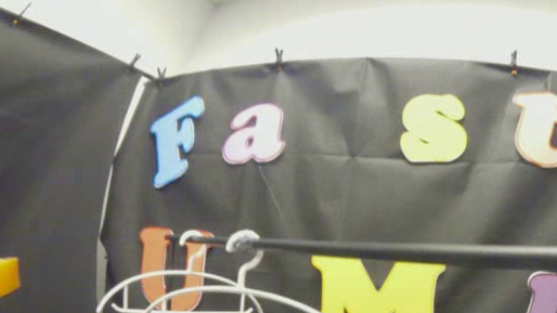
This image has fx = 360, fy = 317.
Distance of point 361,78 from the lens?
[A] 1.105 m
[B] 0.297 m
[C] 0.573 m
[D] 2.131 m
[A] 1.105 m
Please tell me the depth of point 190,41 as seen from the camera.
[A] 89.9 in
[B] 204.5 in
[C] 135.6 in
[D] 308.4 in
[A] 89.9 in
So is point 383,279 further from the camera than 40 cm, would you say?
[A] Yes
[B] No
[A] Yes
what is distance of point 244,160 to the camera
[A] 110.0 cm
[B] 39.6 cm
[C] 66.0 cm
[A] 110.0 cm
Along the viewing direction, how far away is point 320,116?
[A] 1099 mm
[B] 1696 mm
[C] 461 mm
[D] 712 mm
[A] 1099 mm
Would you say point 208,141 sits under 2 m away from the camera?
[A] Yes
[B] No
[A] Yes
